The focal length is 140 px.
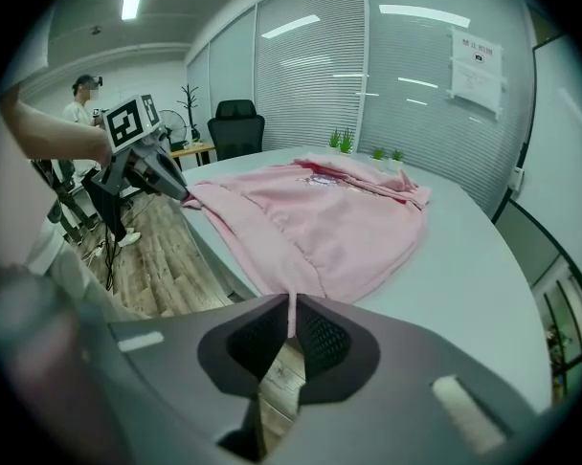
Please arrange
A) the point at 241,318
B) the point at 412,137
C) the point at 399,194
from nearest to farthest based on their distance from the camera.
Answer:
the point at 241,318 < the point at 399,194 < the point at 412,137

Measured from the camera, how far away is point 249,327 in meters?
0.067

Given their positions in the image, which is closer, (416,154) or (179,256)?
(416,154)

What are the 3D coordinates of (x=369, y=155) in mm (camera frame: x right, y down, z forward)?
(496, -488, 782)

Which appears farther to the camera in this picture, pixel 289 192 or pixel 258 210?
pixel 289 192

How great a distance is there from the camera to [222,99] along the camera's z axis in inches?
55.82

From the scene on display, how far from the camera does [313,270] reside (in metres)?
0.121

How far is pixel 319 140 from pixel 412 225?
1.104 meters

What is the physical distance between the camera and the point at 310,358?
0.085 meters

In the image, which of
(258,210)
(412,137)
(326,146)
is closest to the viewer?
(258,210)

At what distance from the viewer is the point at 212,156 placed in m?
1.477

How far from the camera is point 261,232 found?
0.158 m

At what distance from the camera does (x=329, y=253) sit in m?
0.134

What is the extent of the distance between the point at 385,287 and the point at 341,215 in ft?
0.329

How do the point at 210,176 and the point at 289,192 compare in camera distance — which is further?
the point at 210,176

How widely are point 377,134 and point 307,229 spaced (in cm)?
102.1

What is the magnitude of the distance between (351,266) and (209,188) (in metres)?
0.262

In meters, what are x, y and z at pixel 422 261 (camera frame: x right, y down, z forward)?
(0.161, 0.038, 0.140)

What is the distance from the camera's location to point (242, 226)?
0.548 feet

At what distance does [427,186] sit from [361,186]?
1.061 ft

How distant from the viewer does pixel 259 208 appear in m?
0.194

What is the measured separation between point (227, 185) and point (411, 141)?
1.042 meters

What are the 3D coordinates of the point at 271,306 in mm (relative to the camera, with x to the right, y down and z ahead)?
(-13, 48, 89)
